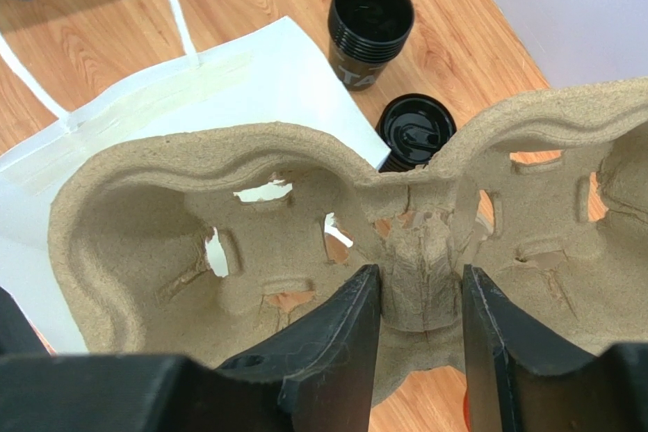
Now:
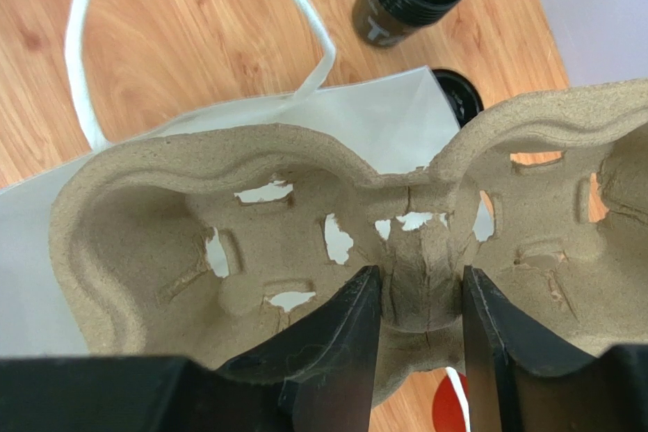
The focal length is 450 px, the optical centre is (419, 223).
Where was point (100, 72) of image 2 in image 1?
hidden
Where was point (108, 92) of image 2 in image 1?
hidden
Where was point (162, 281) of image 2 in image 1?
moved
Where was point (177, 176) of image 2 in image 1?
moved
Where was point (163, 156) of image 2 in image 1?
moved
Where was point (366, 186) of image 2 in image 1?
moved
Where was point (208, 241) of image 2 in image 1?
moved
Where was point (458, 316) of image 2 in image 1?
moved
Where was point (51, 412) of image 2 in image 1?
on the gripper
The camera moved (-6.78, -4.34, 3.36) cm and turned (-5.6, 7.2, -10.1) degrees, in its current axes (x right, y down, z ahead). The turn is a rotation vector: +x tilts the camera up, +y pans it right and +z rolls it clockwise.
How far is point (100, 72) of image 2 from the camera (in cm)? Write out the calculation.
Same point in image 1: hidden, so can't triangulate
Depth ~ 39.4 cm
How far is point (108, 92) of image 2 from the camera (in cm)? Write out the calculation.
Same point in image 1: hidden, so can't triangulate
Depth ~ 39.6 cm
